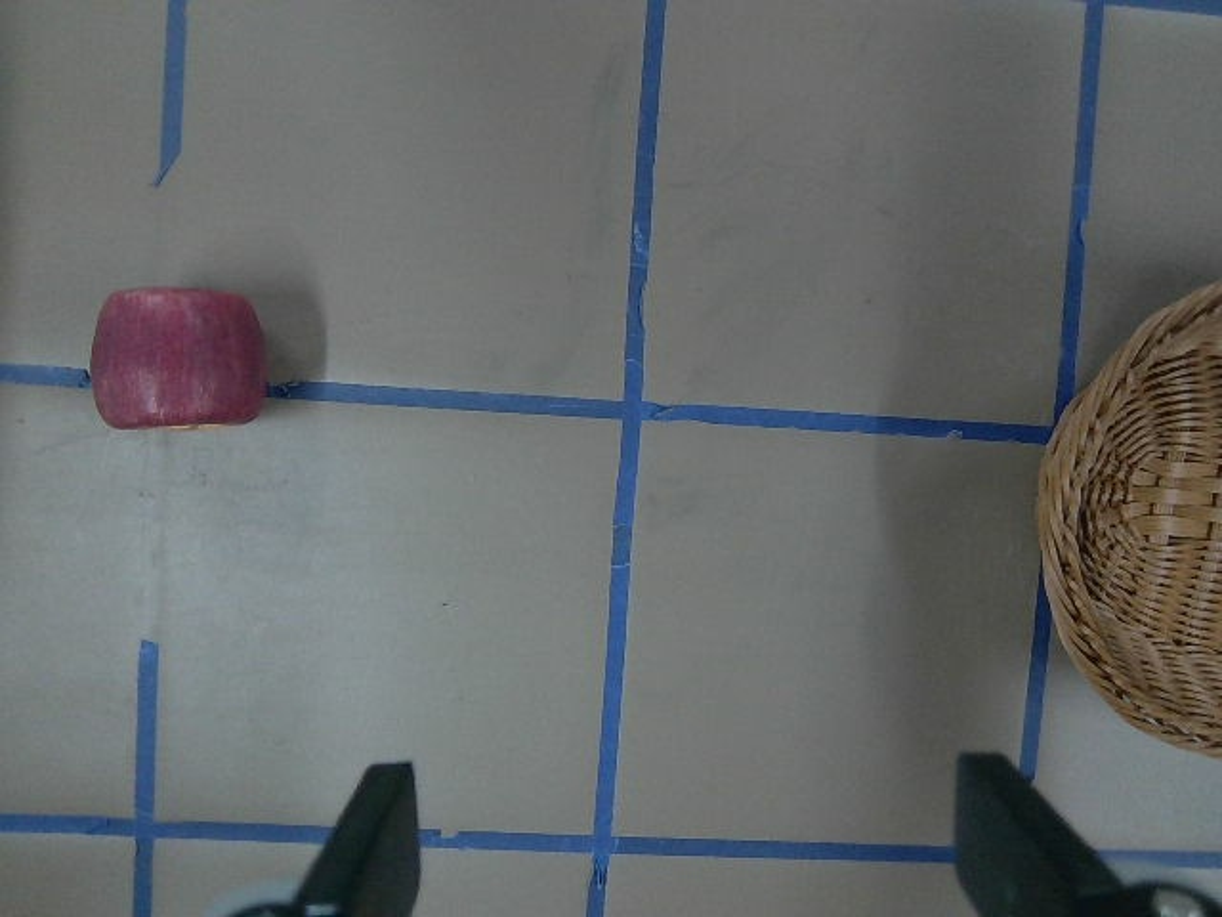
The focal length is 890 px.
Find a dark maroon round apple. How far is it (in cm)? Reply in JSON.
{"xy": [180, 362], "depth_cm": 40.0}
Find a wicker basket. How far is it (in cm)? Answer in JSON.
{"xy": [1131, 472], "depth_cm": 47.6}
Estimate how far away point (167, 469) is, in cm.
46.3
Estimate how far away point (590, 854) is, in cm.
48.8
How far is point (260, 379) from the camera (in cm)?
43.1
